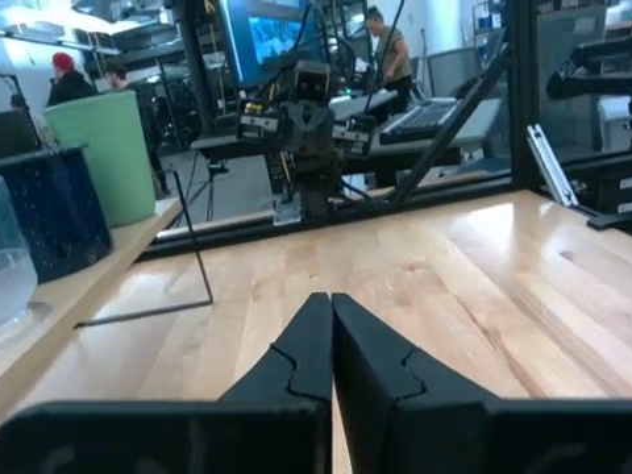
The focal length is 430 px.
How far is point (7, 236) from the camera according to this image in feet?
0.73

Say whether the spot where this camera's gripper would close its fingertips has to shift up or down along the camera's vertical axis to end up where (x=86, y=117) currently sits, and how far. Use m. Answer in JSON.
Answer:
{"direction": "up", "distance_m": 0.127}

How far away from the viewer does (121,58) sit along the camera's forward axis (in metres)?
4.14

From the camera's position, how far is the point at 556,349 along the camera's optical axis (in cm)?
36.0

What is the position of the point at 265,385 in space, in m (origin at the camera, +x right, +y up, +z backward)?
(-0.007, -0.021, -0.061)

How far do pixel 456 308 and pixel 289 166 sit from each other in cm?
39.8

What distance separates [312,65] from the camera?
0.57 m

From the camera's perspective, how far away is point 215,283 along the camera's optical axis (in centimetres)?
61.3

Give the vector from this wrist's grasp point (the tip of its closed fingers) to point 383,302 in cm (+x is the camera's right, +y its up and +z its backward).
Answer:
(7.2, -5.3, -37.2)

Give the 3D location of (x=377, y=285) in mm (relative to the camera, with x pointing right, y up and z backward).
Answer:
(74, -58, -523)

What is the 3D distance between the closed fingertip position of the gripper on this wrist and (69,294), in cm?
23.5

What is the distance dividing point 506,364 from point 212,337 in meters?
0.30

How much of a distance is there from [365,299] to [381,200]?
30.5 centimetres

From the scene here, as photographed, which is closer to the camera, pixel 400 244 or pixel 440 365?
pixel 440 365

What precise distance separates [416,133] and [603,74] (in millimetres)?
354

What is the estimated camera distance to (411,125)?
101.4cm

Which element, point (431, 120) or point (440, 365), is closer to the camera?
point (440, 365)

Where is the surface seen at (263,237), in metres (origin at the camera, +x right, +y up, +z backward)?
(-0.094, -0.001, -0.757)

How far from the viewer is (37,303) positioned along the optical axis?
0.864 ft

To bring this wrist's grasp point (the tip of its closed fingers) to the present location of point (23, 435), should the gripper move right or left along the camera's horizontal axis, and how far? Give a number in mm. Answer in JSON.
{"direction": "left", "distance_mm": 28}

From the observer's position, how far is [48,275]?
29.9 centimetres

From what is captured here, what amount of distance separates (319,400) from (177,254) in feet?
2.46

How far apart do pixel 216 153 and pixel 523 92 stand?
80.3cm

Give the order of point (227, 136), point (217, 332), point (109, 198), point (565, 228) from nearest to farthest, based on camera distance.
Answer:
point (109, 198) < point (217, 332) < point (565, 228) < point (227, 136)

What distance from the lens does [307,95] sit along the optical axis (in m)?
0.58

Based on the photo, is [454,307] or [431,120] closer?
[454,307]

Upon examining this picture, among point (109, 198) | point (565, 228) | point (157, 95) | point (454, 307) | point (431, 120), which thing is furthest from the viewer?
point (157, 95)
